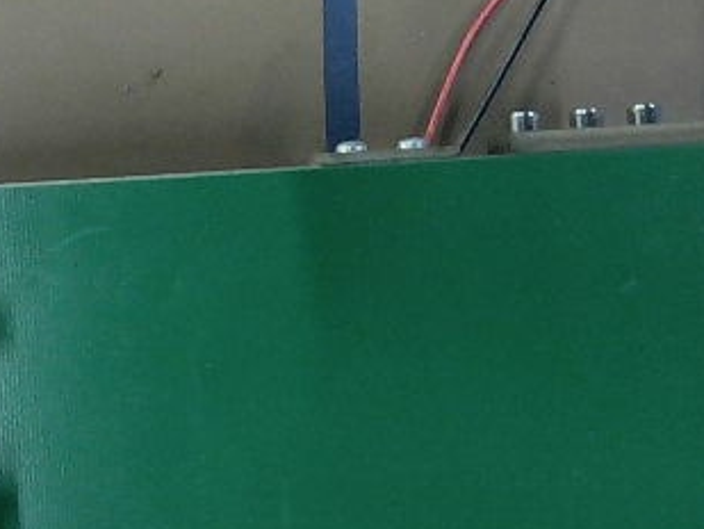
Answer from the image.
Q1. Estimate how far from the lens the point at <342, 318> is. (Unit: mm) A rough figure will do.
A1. 246 mm

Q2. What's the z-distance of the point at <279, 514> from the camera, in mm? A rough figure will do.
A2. 248 mm

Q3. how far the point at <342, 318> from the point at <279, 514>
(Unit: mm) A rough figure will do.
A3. 48 mm

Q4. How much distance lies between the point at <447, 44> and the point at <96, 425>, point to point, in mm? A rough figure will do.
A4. 150 mm

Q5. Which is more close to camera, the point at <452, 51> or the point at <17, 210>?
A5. the point at <17, 210>

